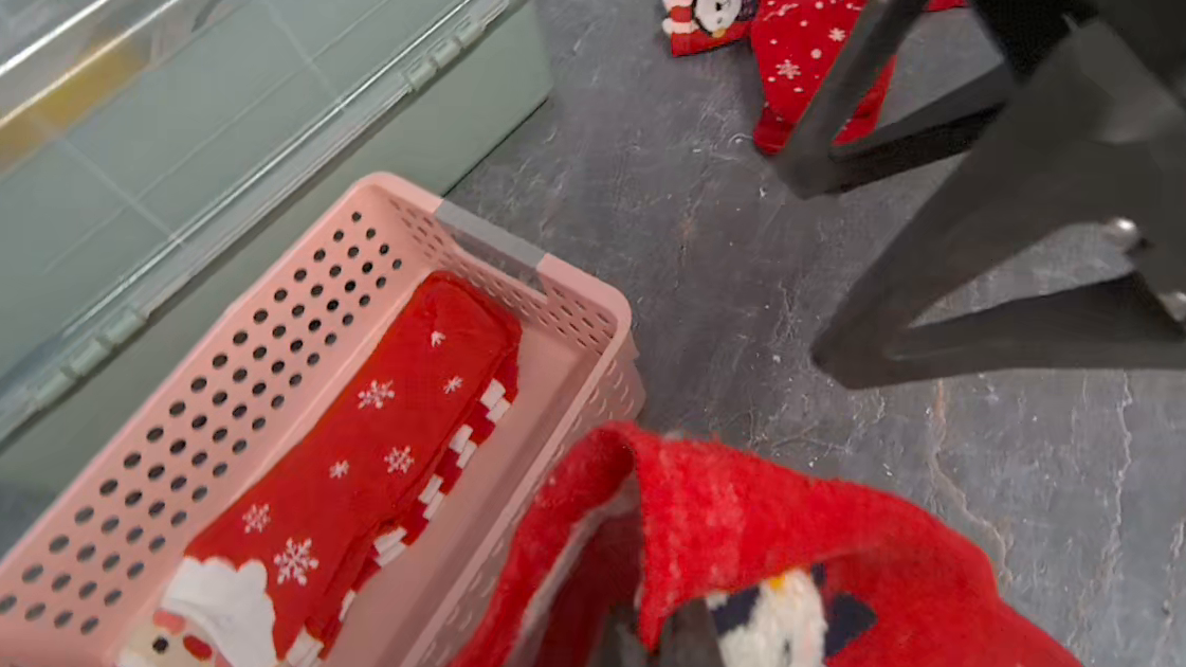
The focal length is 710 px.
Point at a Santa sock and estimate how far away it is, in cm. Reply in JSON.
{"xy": [214, 666], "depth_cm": 33.5}
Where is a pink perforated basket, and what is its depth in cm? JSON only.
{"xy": [23, 648], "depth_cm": 34.5}
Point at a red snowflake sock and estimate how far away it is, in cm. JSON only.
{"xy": [792, 4], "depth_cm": 51.6}
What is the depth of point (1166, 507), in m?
0.324
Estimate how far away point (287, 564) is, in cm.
35.1
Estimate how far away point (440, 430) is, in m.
0.386
